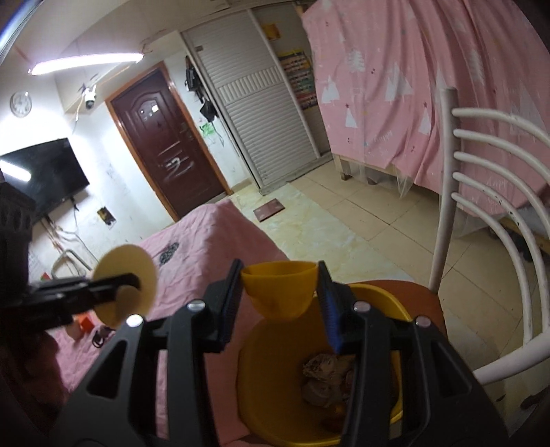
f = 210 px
* **further back: the point at (244, 208) or the point at (427, 283):** the point at (244, 208)
* **closest to lens, the point at (236, 186) or the point at (322, 294):** the point at (322, 294)
* **depth order the point at (202, 182) vs the point at (320, 346) - farther:** the point at (202, 182)
* **measured distance the point at (427, 283) to the point at (122, 217):** 267 cm
* **direct distance the point at (322, 294)–the point at (202, 182):** 278 cm
